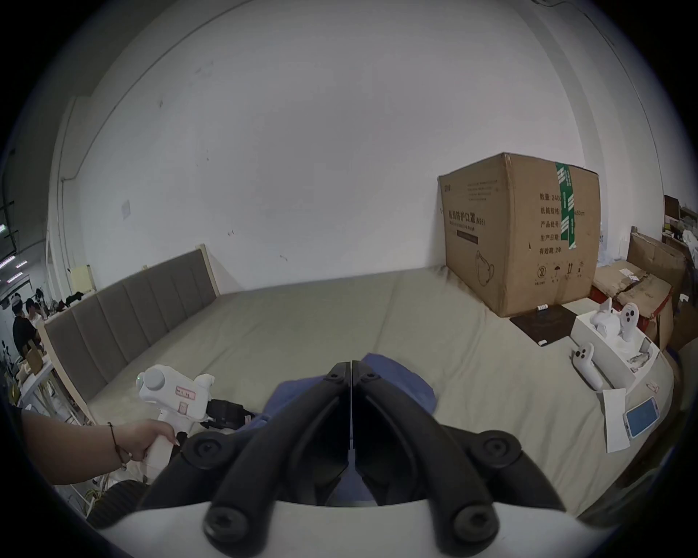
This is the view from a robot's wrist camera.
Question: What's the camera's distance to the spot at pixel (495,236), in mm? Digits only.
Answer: 532

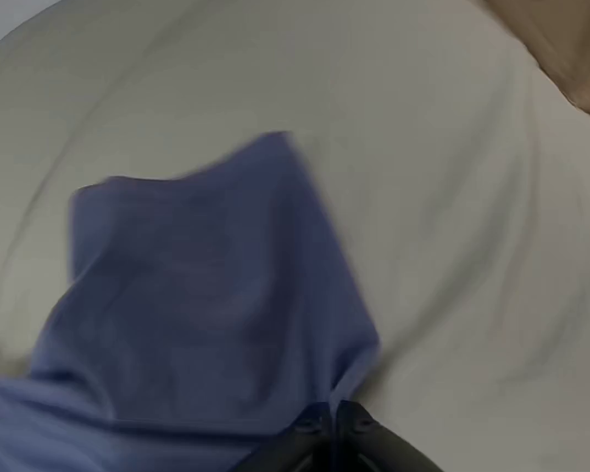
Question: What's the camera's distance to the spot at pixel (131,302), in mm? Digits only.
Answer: 122

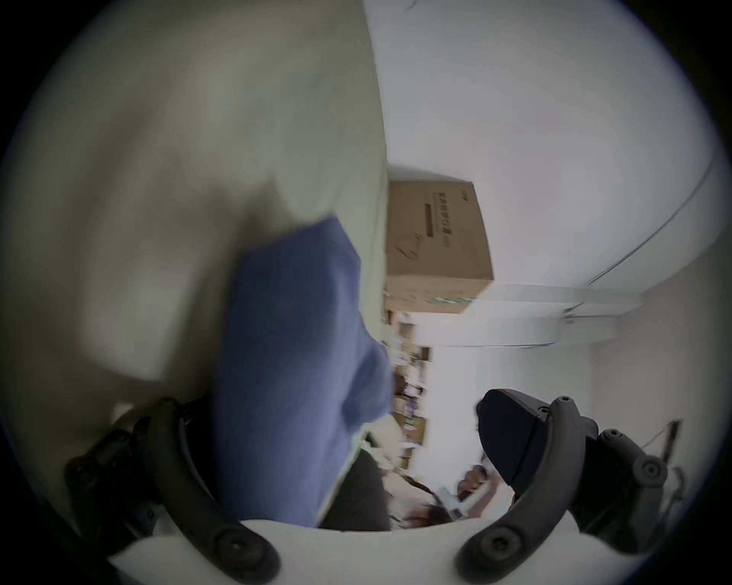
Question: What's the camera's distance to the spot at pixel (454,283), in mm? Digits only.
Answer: 907

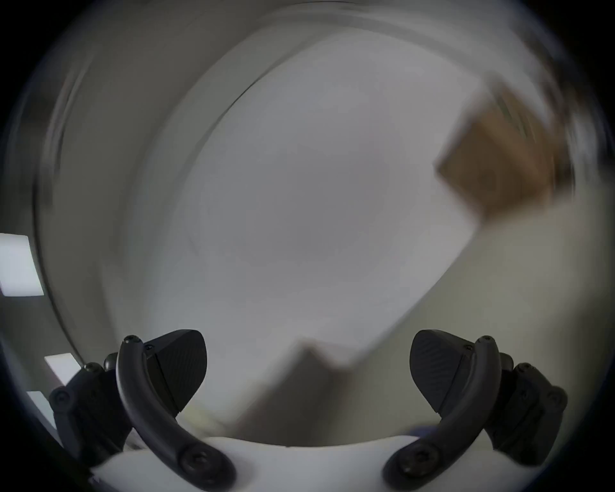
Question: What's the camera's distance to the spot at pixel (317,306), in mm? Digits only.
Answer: 1085

